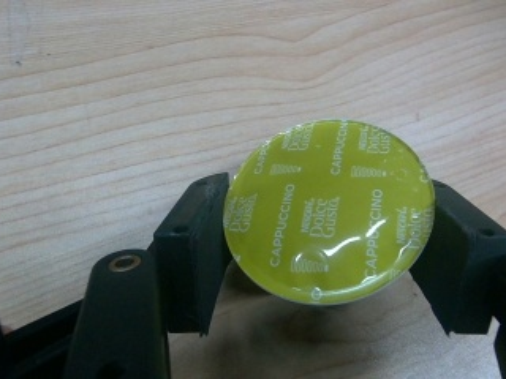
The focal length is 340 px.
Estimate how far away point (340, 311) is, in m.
0.11
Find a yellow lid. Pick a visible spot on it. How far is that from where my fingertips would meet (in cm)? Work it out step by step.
Where the fingertips would meet: at (314, 212), depth ≈ 11.4 cm
Yellow lid: at (329, 202), depth ≈ 8.4 cm
Ahead = object depth − fingertip depth = 8.4 − 11.4 = -3.0 cm
Right of the fingertips ≈ 0.1 cm
Down from the fingertips ≈ -0.4 cm
Distance = √(ahead² + right² + down²) = √((-3.0)² + 0.1² + (-0.4)²) = 3.0 cm
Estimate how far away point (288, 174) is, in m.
0.09
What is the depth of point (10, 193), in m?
0.12
